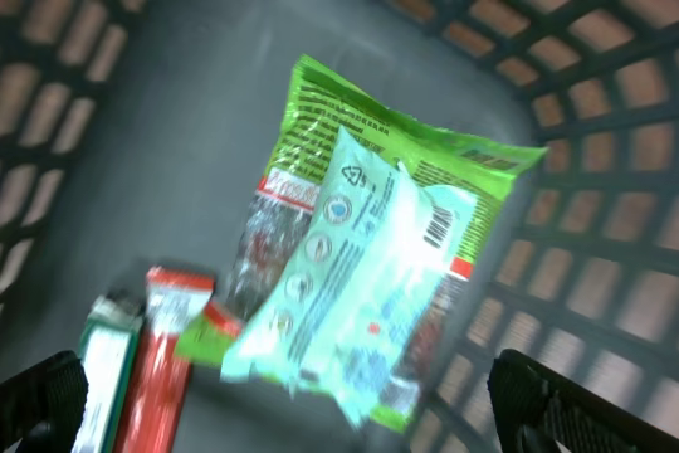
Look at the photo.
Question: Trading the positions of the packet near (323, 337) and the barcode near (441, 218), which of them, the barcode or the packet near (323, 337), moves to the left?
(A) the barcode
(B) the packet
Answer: A

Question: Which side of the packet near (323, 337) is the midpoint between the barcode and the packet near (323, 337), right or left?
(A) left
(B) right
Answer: B

